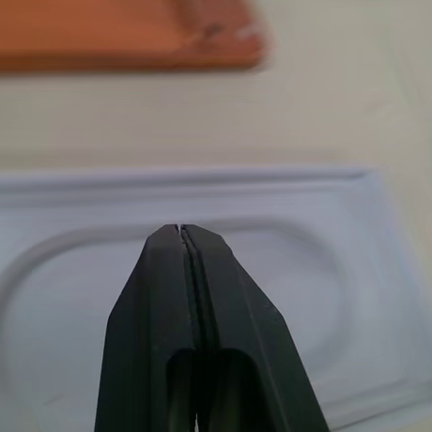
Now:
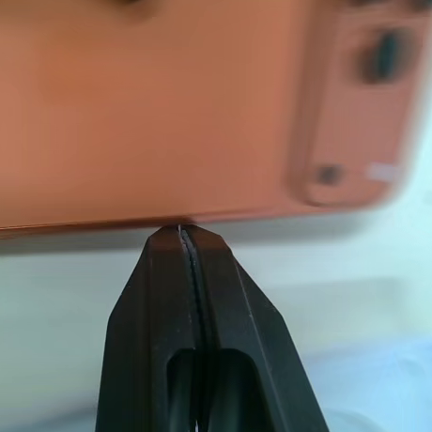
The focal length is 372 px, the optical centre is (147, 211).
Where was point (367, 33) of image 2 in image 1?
out of view
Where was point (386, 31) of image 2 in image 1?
out of view
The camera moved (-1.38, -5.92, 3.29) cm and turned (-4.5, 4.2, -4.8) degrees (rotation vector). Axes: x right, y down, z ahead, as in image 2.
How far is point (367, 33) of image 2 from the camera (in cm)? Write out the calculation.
In image 1: out of view, so can't triangulate
Estimated depth ~ 11.0 cm
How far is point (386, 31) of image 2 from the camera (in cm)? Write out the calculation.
In image 1: out of view, so can't triangulate
Estimated depth ~ 11.2 cm
